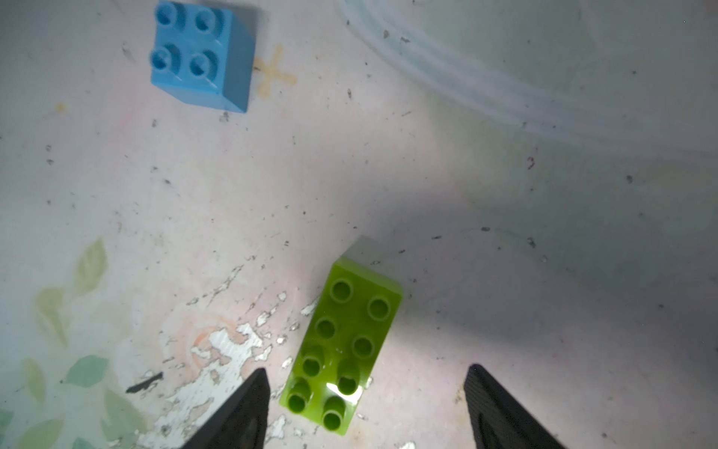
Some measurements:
lateral delta fingertips to the green block seen at (360,300)
Use cm.

Left: 0.2 cm.

How much do I need to move up or down, in my own frame, to center the gripper on the green block seen at (360,300), in cm?

Up: 1.8 cm.

Along the tool's pointing axis, how far past the tip is the green block seen at (360,300), in cm?

1.8 cm.

